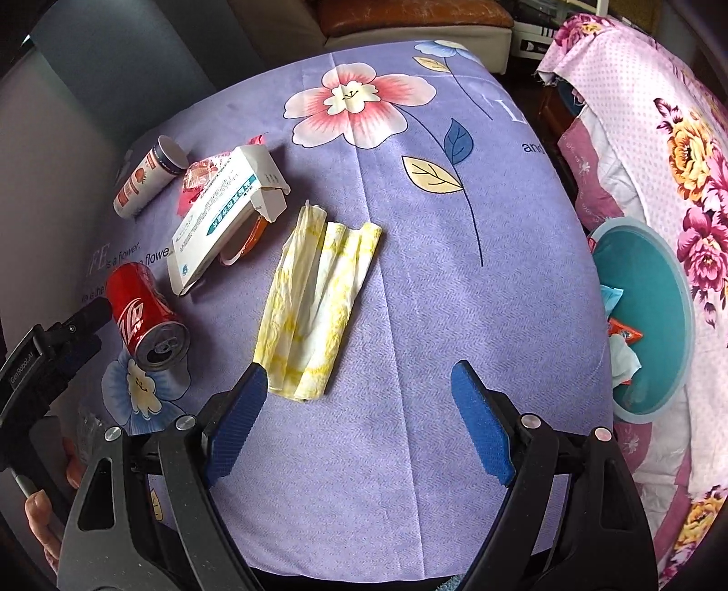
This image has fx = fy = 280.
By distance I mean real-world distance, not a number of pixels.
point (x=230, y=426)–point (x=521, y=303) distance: 181 millimeters
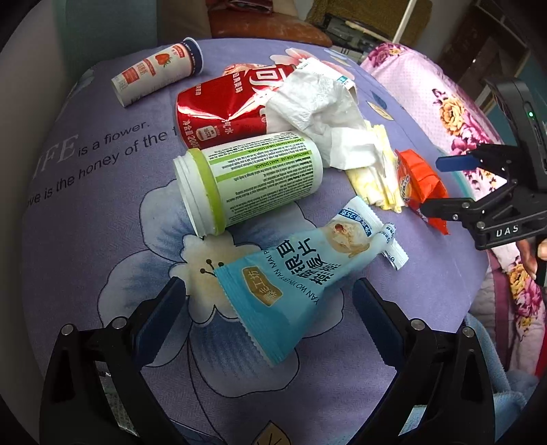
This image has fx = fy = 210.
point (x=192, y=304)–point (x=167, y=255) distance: 36 millimeters
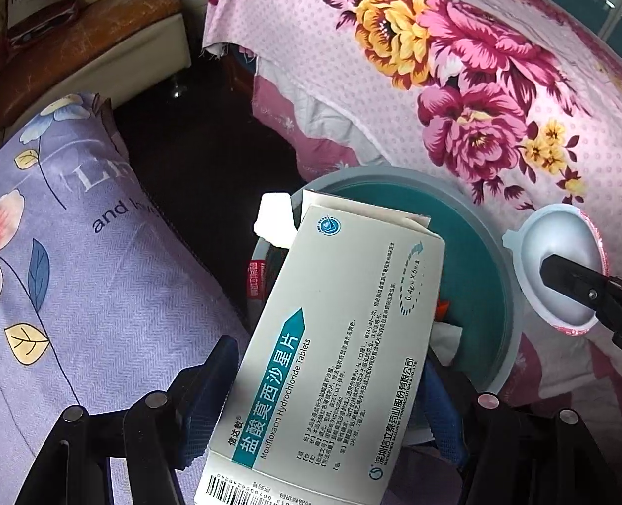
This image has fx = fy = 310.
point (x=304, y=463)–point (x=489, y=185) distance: 310 millimeters
